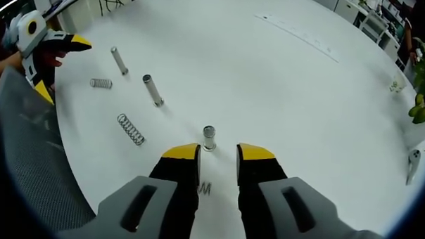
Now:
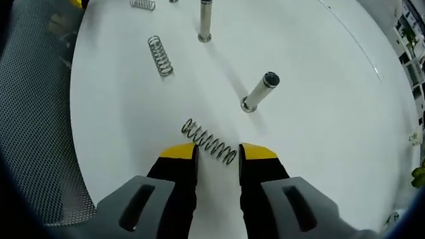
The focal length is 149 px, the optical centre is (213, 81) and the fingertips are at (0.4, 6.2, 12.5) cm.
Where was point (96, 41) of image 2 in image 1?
[75, 126]
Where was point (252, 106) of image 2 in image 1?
[212, 145]
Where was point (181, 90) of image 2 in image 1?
[155, 151]
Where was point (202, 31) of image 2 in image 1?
[154, 99]
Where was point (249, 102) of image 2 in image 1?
[207, 144]
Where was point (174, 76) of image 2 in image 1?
[146, 141]
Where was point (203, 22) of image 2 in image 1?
[151, 94]
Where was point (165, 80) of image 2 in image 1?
[141, 146]
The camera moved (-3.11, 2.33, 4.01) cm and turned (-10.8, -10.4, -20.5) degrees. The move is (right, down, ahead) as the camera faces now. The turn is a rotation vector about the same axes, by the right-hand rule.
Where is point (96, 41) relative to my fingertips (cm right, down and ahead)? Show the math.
Same point in image 1: (75, 126)
Lens distortion: too large to triangulate
Estimated depth: about 17.6 cm
Right of the camera: about -18.5 cm
Down from the camera: about -6.3 cm
From the fingertips = (right, down, depth) - fingertips = (-18.5, -6.3, 17.6) - (0.4, 6.2, 12.5) = (-18.9, -12.5, 5.1) cm
Between the fingers? no
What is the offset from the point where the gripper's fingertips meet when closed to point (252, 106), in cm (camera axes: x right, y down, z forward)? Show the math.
Same point in image 1: (212, 145)
Lens distortion: too large to triangulate
Estimated depth: about 13.7 cm
Right of the camera: about 3.7 cm
Down from the camera: about 2.4 cm
From the fingertips = (right, down, depth) - fingertips = (3.7, 2.4, 13.7) - (0.4, 6.2, 12.5) = (3.3, -3.8, 1.2) cm
Between the fingers? no
